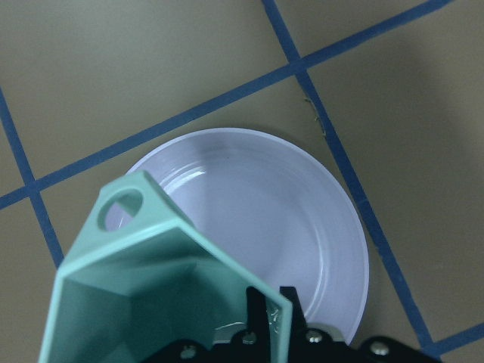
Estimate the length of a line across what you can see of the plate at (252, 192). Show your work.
True size ≈ 16.6 cm
Edge pixels: (184, 135), (367, 286)
Size in pixels = sqrt((367 - 184)^2 + (286 - 135)^2) = 237 px
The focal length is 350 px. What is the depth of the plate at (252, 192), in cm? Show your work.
Depth = focal length * true size / size in pixels = 350 * 16.6 / 237 = 24.5 cm
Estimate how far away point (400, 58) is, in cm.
27.0
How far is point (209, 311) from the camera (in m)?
0.20
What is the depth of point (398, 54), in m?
0.27
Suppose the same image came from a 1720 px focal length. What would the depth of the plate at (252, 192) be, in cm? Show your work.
Depth = focal length * true size / size in pixels = 1720 * 16.6 / 237 = 120.5 cm
